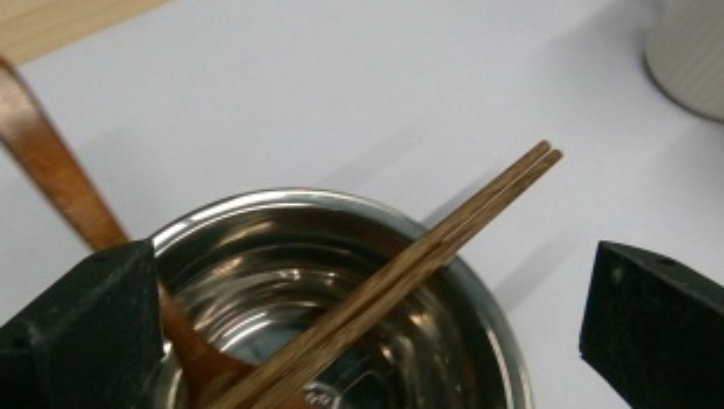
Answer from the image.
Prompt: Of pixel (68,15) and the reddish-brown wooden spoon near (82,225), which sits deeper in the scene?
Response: Pixel (68,15).

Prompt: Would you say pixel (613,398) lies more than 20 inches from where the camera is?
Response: No.

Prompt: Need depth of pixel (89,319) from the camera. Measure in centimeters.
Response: Around 6.9 centimeters.

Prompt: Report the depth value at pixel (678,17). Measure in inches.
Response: Around 11.4 inches.

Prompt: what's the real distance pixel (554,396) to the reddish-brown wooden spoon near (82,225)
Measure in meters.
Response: Around 0.183 meters.

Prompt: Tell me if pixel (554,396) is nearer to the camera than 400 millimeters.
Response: Yes.

